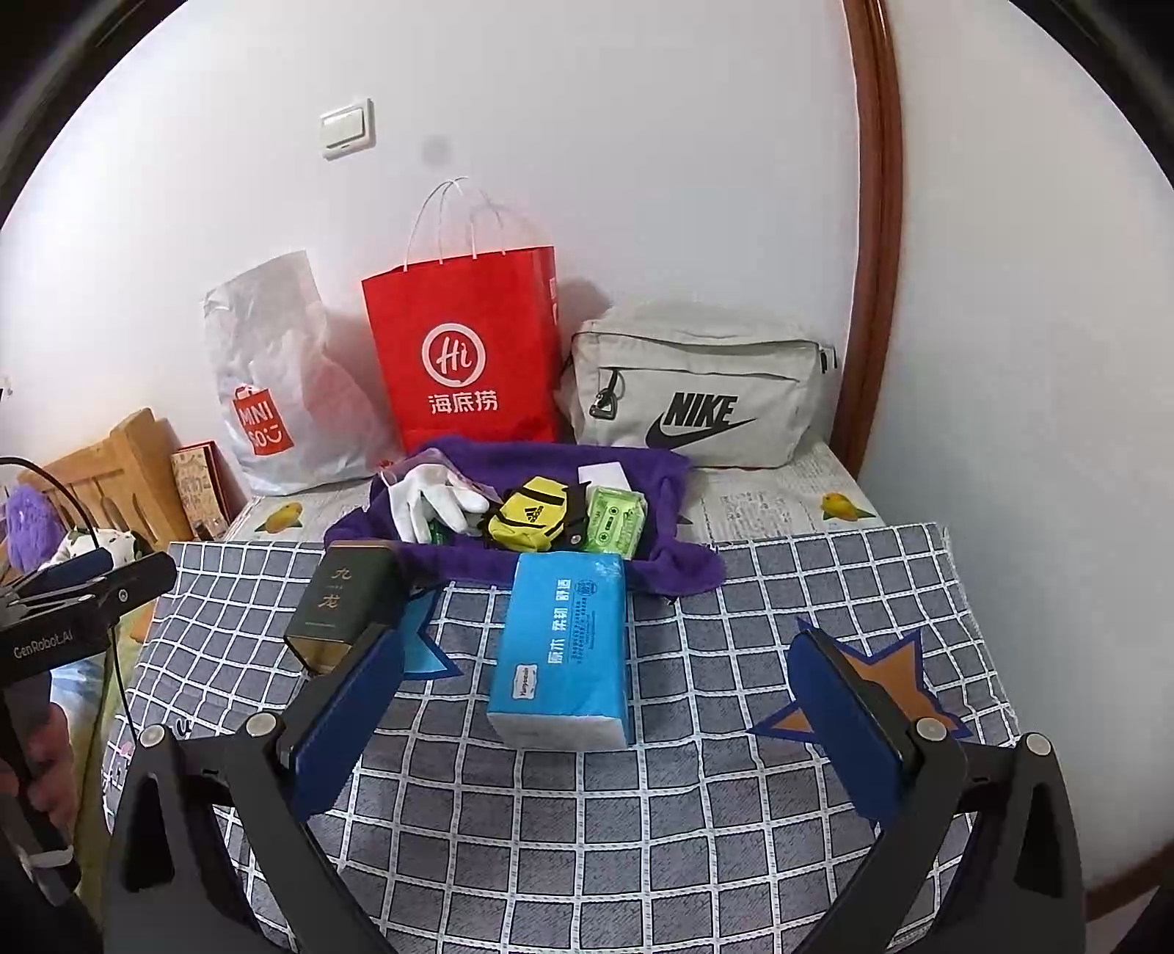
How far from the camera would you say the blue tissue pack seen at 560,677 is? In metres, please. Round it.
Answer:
That's 0.28 m.
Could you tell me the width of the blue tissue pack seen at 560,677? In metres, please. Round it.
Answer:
Just about 0.09 m.
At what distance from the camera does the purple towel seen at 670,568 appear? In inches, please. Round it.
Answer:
The depth is 16 in.
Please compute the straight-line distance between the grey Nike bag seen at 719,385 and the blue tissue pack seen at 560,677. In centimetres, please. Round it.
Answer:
About 41 cm, straight-line.
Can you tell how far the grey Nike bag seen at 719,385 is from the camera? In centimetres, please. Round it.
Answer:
54 cm or so.
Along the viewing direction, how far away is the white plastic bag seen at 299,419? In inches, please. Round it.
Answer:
Somewhere near 19 in.
